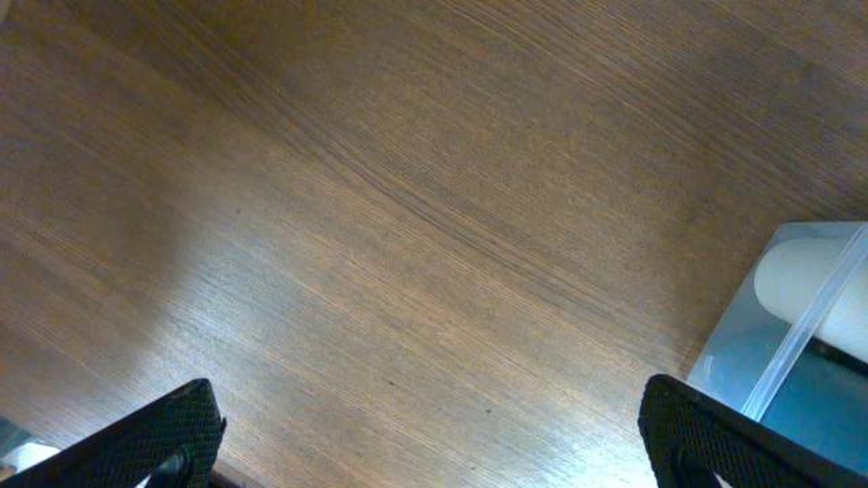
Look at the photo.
[request] how much further does the gripper need to advance to be level with the container at (794, 304)
Options: 9 cm | 17 cm | 5 cm | 31 cm
[reply] 17 cm
[request] Sideways move to line up with the container at (794, 304), please.
Options: 24 cm to the right | 24 cm to the left
[reply] 24 cm to the right
